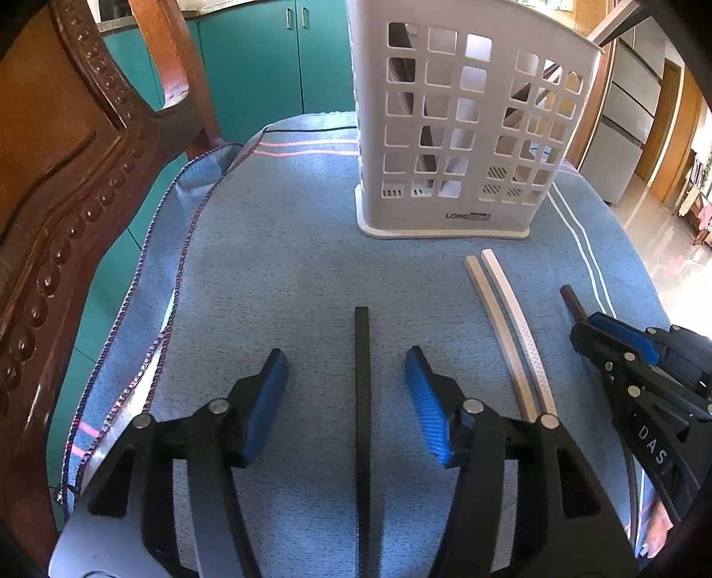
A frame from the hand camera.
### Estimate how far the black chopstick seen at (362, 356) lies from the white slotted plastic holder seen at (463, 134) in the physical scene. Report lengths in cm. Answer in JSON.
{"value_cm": 12.2}

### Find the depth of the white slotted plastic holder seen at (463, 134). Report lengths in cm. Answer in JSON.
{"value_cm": 11.3}

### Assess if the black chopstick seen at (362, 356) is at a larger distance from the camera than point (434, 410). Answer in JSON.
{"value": true}

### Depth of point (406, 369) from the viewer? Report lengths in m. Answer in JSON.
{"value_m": 0.115}

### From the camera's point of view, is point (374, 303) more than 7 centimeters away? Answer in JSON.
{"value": true}

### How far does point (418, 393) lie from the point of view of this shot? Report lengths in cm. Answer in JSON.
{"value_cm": 9.7}

